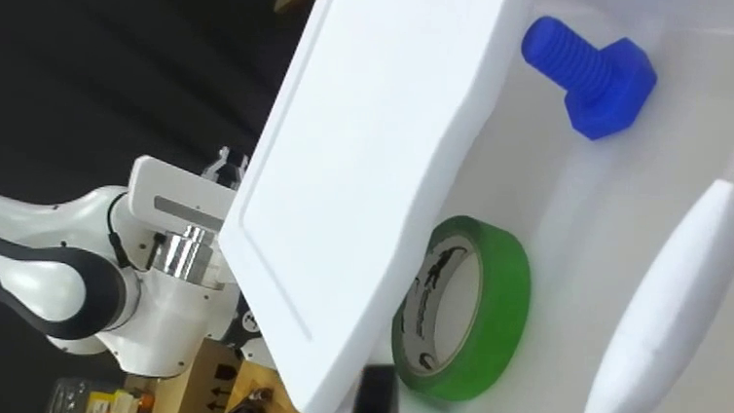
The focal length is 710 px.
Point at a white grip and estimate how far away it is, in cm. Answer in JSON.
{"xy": [672, 309], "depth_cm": 21.4}
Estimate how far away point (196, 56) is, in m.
2.064
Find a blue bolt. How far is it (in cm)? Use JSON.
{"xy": [606, 78], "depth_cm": 35.4}
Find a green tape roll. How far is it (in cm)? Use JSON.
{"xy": [451, 377], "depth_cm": 38.9}
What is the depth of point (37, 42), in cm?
183.8
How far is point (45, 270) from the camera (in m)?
0.782
